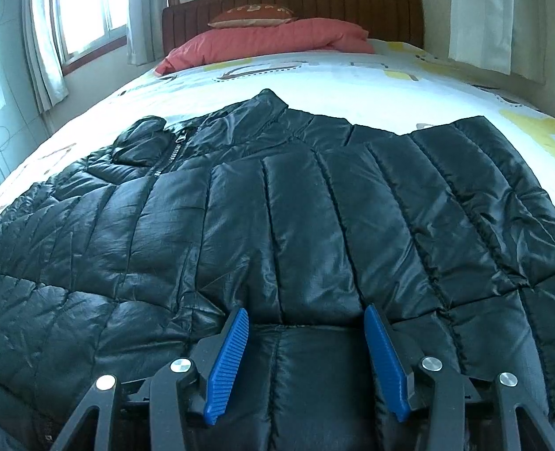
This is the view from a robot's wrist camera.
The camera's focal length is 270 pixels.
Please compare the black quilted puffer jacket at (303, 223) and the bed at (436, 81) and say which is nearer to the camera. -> the black quilted puffer jacket
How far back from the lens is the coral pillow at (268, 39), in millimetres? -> roughly 873mm
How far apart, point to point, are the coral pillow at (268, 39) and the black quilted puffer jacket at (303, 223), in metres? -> roughly 1.026m
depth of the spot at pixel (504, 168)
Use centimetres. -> roughly 12.7cm
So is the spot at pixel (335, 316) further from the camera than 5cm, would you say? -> yes
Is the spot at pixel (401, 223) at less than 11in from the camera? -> yes
